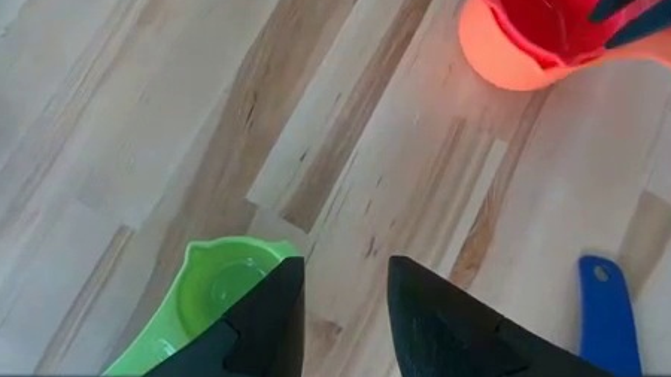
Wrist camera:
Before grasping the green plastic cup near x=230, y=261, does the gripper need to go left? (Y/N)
Y
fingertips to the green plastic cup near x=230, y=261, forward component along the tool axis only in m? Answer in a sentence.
Looking down the gripper's axis, the fingertips are behind the green plastic cup near x=230, y=261 by 0.134 m.
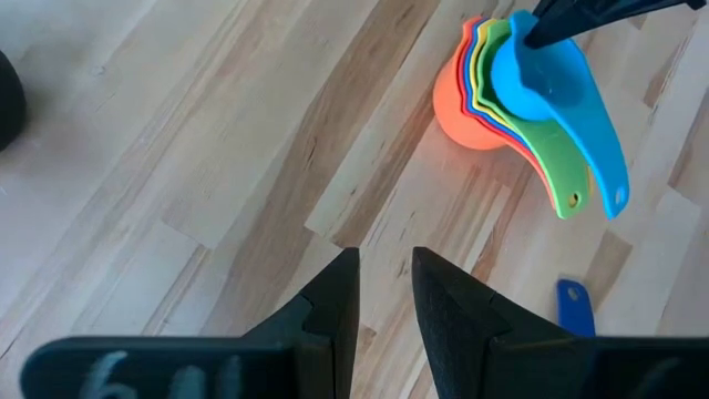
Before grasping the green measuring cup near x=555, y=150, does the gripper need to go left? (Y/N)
N
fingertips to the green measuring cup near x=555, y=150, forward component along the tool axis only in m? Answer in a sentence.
Looking down the gripper's axis, the fingertips are behind the green measuring cup near x=555, y=150 by 0.139 m.
